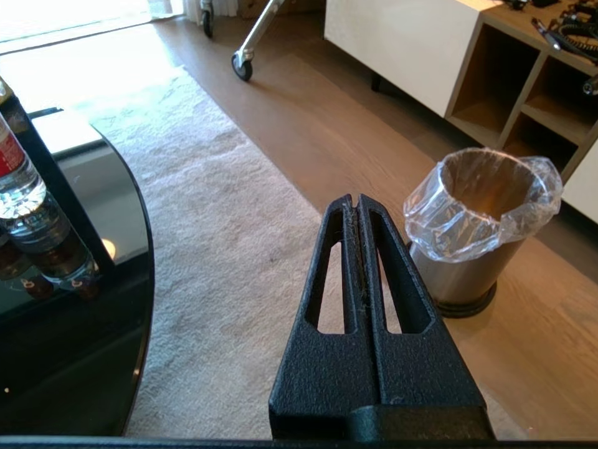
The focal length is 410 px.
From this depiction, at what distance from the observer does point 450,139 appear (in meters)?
1.298

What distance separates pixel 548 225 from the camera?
105.7cm

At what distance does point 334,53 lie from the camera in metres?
1.645

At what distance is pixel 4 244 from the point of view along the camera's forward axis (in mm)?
466

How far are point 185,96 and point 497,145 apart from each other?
1.000 m

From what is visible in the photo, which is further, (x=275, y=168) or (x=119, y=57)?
(x=119, y=57)

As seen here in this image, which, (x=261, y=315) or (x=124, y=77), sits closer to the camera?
(x=261, y=315)

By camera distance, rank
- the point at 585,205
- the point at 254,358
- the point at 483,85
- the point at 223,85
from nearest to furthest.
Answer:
1. the point at 254,358
2. the point at 585,205
3. the point at 483,85
4. the point at 223,85

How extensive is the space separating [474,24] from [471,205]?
46.7 cm

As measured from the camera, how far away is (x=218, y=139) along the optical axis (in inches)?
49.63

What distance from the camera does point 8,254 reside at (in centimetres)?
45.9

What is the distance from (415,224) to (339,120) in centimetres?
72.4

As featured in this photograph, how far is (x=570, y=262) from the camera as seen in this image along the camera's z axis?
97.7cm

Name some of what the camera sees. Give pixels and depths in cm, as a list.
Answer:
- bin (479,231): 64.3 cm

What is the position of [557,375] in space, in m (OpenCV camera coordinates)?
(0.527, 0.308, 0.795)

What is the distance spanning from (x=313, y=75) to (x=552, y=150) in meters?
0.869

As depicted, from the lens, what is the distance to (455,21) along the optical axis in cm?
102.3

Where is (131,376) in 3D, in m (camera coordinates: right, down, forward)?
(-0.146, 0.134, 0.361)
